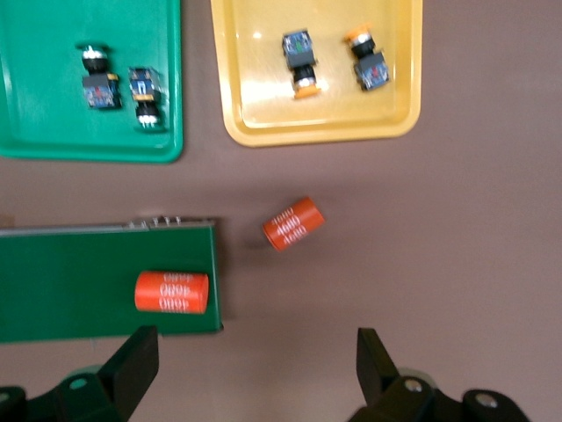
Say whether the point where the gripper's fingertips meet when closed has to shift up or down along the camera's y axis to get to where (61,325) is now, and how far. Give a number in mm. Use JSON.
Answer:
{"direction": "down", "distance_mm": 92}

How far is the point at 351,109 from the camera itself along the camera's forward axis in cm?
48.0

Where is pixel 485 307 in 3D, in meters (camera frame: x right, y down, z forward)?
(0.338, 0.159, 0.564)

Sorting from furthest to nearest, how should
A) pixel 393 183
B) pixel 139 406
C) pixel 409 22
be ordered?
1. pixel 139 406
2. pixel 393 183
3. pixel 409 22

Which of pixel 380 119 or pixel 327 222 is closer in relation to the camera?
pixel 380 119

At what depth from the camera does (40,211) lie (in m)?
0.485

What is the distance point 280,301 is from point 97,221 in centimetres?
30.1

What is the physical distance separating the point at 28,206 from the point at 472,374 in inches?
30.19

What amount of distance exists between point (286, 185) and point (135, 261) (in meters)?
0.230

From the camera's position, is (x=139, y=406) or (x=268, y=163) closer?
(x=268, y=163)

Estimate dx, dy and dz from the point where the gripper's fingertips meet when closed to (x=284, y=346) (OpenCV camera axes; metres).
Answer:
(0.014, 0.161, 0.394)

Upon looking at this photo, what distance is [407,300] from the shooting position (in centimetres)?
55.2

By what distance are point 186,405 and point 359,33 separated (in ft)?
2.074

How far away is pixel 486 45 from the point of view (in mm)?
471

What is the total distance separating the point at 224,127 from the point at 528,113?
1.461 feet

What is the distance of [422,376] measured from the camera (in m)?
0.587

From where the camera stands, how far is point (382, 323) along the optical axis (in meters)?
0.559

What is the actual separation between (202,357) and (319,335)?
19.4cm

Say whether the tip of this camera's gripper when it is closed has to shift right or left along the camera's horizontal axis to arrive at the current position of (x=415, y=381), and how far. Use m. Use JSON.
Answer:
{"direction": "right", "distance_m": 0.052}

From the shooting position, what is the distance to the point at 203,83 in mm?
462

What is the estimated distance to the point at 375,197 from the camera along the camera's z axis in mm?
511

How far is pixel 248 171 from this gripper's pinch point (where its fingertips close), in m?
0.351

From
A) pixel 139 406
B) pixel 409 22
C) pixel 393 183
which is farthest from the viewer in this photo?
pixel 139 406

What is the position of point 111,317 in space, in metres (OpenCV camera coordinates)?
(-0.232, 0.142, 0.454)

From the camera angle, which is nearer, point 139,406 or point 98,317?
point 98,317

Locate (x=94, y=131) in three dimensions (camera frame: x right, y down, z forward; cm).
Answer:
(-26.1, -11.2, 46.6)

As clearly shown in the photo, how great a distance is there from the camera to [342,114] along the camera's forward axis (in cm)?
48.1
